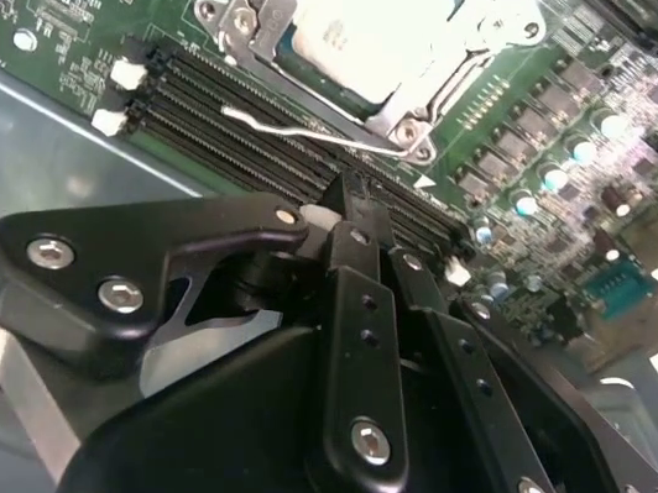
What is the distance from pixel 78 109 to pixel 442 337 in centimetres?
16.8

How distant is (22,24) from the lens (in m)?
0.17

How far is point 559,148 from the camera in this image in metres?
0.19

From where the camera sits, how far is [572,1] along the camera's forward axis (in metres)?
0.16

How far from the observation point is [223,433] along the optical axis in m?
0.06

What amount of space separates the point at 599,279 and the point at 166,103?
198mm

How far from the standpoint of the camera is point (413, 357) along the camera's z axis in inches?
3.87

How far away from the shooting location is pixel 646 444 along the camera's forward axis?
17.5 cm

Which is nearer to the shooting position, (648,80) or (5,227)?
(5,227)

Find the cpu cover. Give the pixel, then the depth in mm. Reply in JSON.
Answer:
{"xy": [459, 64], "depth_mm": 165}

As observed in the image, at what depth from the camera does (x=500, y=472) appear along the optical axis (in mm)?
67

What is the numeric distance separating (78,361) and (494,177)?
16.6 cm

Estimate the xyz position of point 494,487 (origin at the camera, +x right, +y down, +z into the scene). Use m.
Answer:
(0.022, 0.032, 0.066)

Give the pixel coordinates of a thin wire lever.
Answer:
[304, 132]

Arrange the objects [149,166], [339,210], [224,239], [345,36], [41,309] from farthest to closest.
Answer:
[149,166] > [345,36] > [339,210] > [224,239] > [41,309]

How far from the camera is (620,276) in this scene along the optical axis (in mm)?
214

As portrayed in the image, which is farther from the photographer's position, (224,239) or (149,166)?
(149,166)

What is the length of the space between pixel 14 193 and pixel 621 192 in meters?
0.25

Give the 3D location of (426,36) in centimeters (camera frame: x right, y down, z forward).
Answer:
(3.2, -6.9, 15.8)
